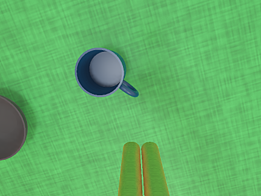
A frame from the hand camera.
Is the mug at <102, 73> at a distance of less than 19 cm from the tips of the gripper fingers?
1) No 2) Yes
1

